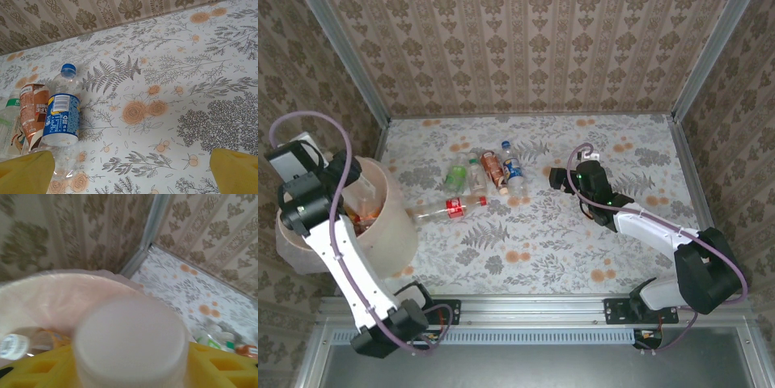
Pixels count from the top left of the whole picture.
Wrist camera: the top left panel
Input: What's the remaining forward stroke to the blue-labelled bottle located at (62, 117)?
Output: 150 millimeters
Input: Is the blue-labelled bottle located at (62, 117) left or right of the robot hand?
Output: left
